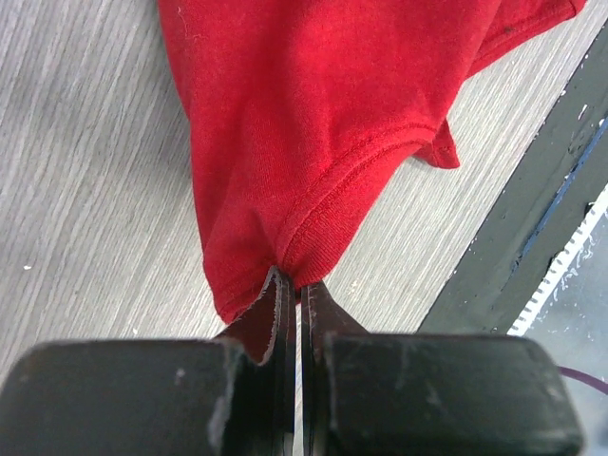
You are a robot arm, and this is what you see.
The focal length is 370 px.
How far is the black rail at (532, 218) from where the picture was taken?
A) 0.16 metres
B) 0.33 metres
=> B
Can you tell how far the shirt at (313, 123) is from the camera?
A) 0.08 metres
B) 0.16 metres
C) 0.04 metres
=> B
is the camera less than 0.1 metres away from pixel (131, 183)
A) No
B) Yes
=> A
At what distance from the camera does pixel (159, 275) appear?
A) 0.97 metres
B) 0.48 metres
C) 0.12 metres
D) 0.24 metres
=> D
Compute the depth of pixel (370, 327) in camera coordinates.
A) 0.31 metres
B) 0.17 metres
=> A
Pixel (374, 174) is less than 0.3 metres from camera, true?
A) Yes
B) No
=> A
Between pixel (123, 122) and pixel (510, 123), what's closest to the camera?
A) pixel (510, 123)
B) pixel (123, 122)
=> B
